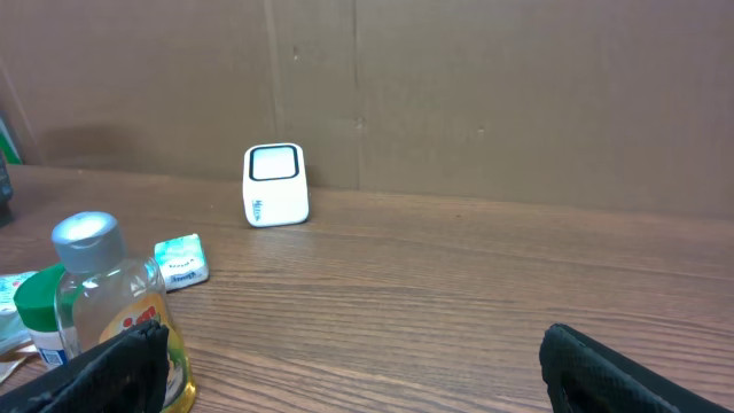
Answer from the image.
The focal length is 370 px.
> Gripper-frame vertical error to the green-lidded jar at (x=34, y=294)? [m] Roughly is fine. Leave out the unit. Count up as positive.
-0.10
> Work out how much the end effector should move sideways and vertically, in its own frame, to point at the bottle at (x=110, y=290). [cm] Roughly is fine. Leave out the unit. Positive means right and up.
-15, -6
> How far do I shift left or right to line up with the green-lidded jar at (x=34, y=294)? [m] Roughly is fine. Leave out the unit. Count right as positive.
-0.25
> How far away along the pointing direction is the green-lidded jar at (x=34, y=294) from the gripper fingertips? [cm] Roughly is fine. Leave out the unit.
15
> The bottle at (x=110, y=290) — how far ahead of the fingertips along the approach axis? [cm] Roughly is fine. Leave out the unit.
10
